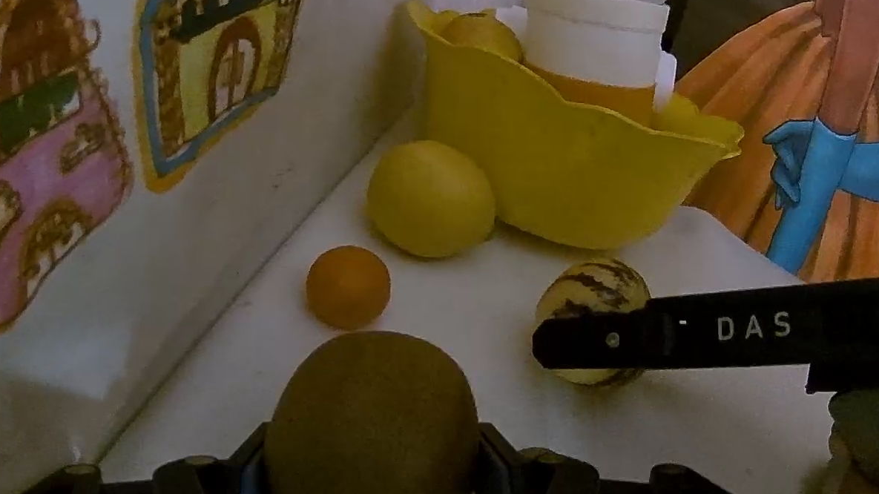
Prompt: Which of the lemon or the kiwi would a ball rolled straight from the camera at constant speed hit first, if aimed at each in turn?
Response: the kiwi

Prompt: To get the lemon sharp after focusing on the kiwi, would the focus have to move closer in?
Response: no

